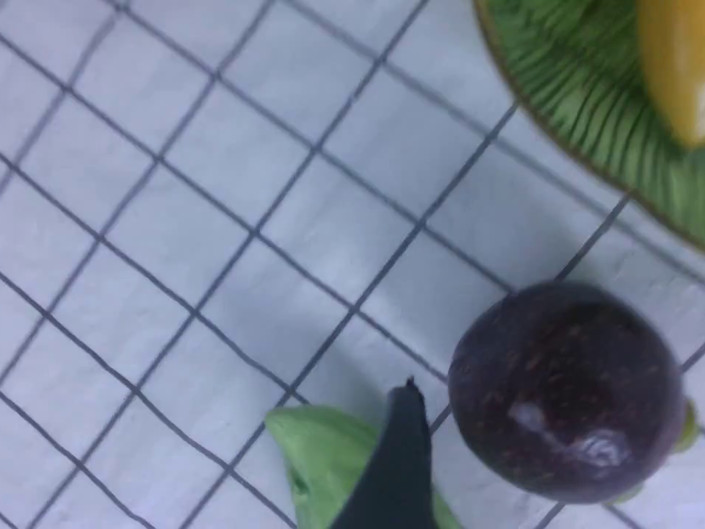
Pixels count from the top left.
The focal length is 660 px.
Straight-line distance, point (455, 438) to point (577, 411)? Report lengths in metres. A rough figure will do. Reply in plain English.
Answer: They're about 0.08 m apart.
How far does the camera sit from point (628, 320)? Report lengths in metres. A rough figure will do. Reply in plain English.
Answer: Roughly 0.19 m.
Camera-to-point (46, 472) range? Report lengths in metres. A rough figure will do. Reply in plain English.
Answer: Estimated at 0.30 m.
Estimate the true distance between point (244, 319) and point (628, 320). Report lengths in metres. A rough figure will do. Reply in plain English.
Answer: Somewhere around 0.15 m.
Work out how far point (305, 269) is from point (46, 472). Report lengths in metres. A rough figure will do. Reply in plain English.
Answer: approx 0.15 m
